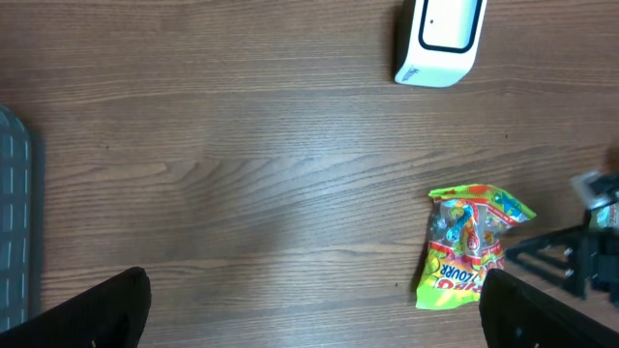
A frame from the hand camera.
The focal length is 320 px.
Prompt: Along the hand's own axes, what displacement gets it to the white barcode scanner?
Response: It needs 155 millimeters to the right, 69 millimeters up and 347 millimeters forward.

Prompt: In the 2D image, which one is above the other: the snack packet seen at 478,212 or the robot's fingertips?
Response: The snack packet seen at 478,212 appears above the robot's fingertips in the 2D image.

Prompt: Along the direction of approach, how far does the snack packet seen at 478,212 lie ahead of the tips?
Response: Something like 277 millimeters.

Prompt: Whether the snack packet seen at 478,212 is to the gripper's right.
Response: yep

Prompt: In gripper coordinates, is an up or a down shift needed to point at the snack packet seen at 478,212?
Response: To aim directly at the snack packet seen at 478,212, the end effector must shift, in its own frame, down.

